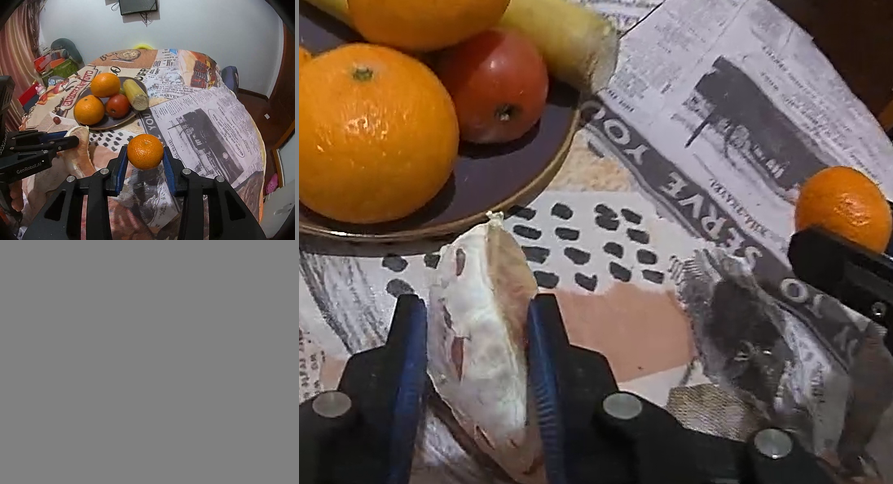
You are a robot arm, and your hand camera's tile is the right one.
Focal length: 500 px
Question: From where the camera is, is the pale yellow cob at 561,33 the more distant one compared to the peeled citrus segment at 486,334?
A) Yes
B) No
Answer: A)

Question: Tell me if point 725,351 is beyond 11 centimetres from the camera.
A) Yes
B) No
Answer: A)

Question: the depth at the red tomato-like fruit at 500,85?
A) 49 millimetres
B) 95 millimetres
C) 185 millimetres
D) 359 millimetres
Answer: C)

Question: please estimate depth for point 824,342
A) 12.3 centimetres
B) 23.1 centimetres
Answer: B)

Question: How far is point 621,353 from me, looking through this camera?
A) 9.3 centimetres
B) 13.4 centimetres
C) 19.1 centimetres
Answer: C)

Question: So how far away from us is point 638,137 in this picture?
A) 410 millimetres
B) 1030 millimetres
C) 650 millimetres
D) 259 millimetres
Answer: D)

